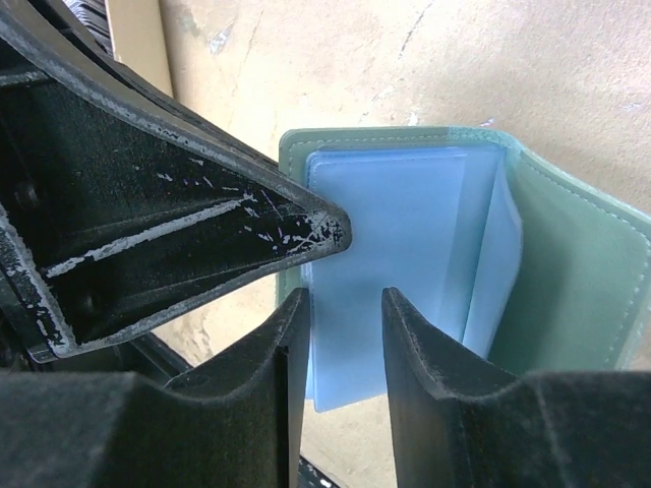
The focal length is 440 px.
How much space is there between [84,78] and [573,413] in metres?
0.098

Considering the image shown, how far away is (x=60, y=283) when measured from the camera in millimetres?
103

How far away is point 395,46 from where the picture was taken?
0.214m

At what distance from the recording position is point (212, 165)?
0.368ft

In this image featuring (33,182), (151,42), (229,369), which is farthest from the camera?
(151,42)

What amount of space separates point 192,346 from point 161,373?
0.140 feet

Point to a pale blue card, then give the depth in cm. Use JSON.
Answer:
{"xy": [390, 234], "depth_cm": 14.4}

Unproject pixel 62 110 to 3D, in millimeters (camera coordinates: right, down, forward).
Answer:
(-56, -28, 97)

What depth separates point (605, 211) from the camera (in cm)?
11.5

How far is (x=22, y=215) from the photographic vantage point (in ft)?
0.314

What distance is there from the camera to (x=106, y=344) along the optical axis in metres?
0.111

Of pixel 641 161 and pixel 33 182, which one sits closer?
pixel 33 182

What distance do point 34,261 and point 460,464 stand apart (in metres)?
0.092

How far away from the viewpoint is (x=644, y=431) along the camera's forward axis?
0.099ft

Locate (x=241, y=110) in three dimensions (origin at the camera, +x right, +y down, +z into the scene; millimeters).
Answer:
(-53, -86, 288)

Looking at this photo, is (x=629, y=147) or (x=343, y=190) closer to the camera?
(x=343, y=190)

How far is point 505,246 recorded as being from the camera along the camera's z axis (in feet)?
0.473

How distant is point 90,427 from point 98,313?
91 mm
